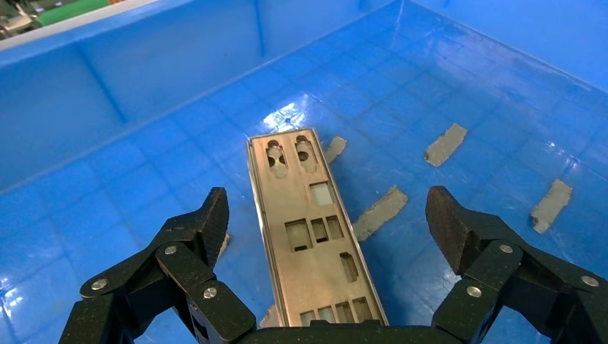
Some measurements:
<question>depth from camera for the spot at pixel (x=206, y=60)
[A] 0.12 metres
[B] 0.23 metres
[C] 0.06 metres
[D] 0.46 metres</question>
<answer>B</answer>
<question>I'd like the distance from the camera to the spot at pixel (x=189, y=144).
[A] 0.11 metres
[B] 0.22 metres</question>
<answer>B</answer>
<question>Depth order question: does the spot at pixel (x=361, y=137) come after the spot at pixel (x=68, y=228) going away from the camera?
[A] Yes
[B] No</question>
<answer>A</answer>
